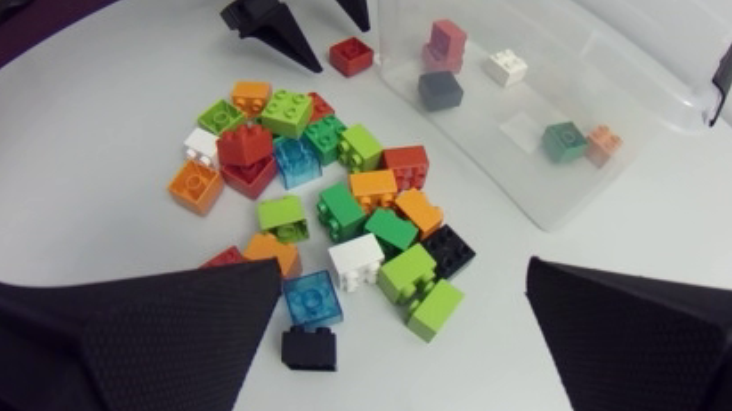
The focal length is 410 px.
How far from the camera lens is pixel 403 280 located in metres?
0.248

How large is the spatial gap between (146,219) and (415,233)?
0.698 ft

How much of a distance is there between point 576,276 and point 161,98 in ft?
1.321

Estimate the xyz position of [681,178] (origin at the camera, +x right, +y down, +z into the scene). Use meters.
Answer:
(0.337, -0.020, 0.339)

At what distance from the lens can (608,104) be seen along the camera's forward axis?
18.5 centimetres

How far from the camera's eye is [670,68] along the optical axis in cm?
25.9

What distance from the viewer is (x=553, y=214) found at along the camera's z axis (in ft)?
0.921

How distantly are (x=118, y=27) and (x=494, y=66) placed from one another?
48.6 cm

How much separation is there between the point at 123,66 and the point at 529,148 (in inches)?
17.17

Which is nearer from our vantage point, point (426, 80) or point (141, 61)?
point (426, 80)

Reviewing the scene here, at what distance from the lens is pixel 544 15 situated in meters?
0.174

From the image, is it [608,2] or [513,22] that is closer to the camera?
[513,22]

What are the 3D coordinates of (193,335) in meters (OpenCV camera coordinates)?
(-0.031, 0.024, 0.066)

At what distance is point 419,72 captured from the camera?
32.5 centimetres

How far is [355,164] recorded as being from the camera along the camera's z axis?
30.7 centimetres

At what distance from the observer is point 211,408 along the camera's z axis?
0.228 feet

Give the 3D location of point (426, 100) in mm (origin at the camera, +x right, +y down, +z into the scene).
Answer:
(52, -91, 342)

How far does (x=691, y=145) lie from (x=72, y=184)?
67.1 cm

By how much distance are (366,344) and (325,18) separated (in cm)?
36.7

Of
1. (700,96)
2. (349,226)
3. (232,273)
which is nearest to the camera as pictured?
(232,273)

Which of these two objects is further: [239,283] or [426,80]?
[426,80]

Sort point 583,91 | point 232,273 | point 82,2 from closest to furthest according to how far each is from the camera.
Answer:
point 232,273
point 583,91
point 82,2

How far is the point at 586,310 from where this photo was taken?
0.233ft
